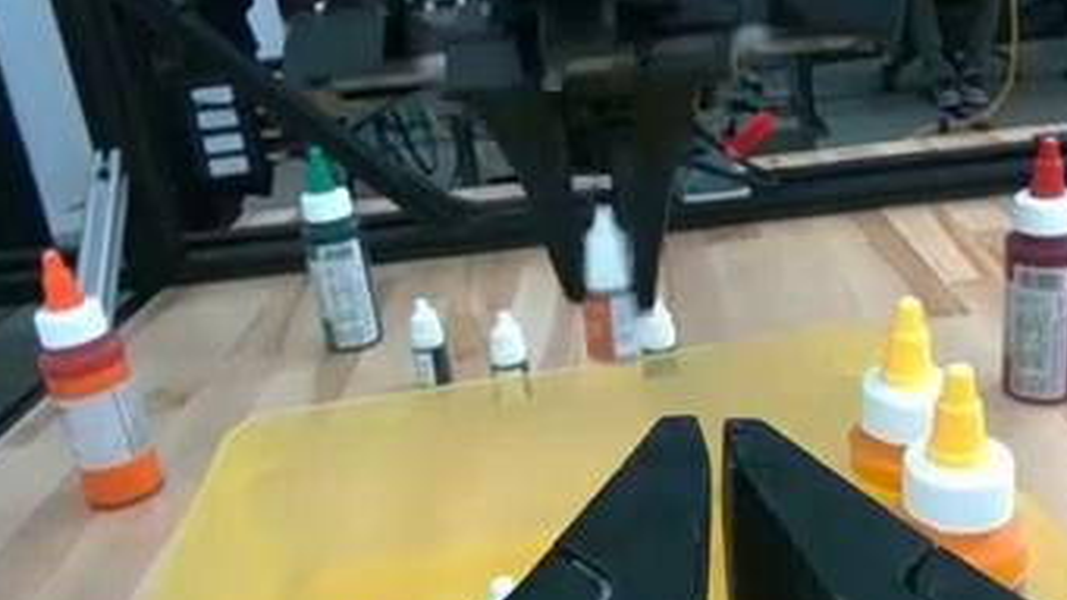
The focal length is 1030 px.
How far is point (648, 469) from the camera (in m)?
0.091
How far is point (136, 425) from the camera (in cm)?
46.6
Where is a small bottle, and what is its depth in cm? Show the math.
Pixel: (1046, 240)
Edges: (1041, 400), (1048, 139)
Apparent size = √((1048 - 1041)² + (400 - 139)²) = 261 px
True size ≈ 11.8 cm
Depth = focal length · true size / apparent size = 1030 · 11.8 / 261 = 46.6 cm
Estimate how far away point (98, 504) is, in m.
0.467
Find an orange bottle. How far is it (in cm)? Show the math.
Pixel: (961, 507)
Edges: (905, 490), (1016, 472)
Apparent size = √((1016 - 905)² + (490 - 472)²) = 112 px
True size ≈ 2.7 cm
Depth = focal length · true size / apparent size = 1030 · 2.7 / 112 = 24.8 cm
